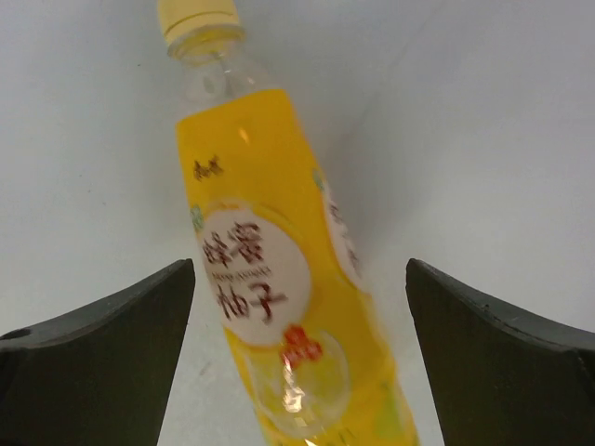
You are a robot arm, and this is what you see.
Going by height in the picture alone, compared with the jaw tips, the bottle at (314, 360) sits lower.
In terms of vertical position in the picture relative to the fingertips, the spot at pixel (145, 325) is further down.
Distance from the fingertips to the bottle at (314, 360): 0.037 metres.
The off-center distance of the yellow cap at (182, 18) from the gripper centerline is 0.042 metres left.
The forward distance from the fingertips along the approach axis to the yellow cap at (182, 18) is 0.060 metres.
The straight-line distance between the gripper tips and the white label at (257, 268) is 0.025 metres.
